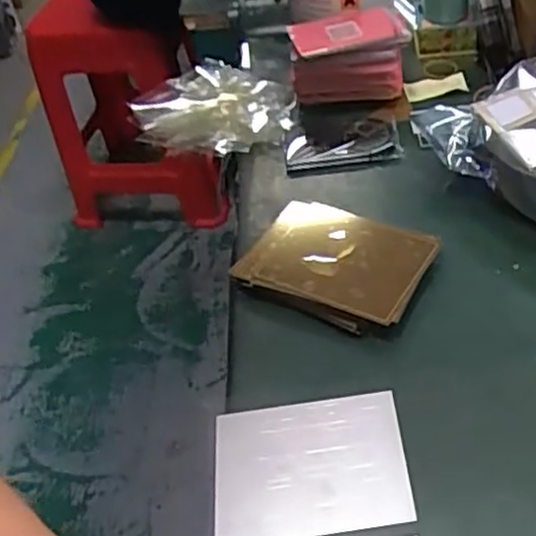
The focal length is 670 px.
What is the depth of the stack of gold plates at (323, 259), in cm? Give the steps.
Edge pixels: (267, 229), (414, 294)
Actual size ≈ 10.6 cm
Size in the image = sqrt((414 - 267)^2 + (294 - 229)^2) = 161 px
Distance = focal length * actual size / size in the image = 670 * 10.6 / 161 = 44.1 cm
